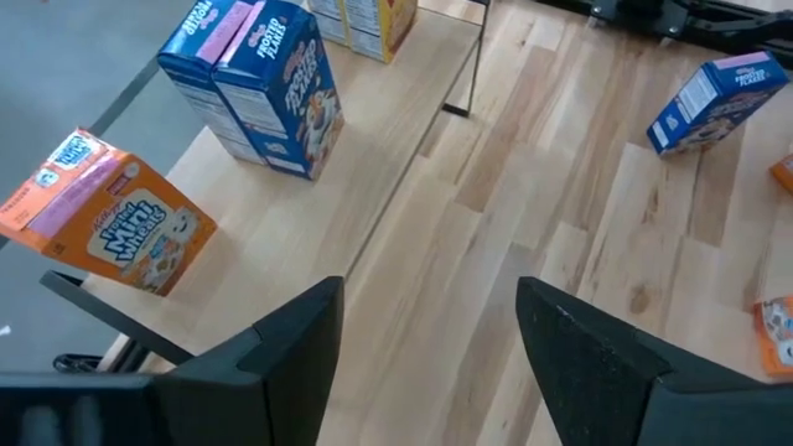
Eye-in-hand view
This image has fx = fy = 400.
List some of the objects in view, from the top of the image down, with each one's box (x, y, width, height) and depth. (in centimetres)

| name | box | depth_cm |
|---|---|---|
| blue cereal box | [213, 0, 130, 180] | 24.9 |
| blue cereal box | [157, 0, 109, 164] | 25.2 |
| yellow cereal box | [344, 0, 74, 63] | 36.3 |
| wooden shelf | [83, 10, 395, 344] | 33.6 |
| blue cereal box | [647, 52, 142, 103] | 40.5 |
| yellow cereal box | [0, 129, 217, 167] | 22.6 |

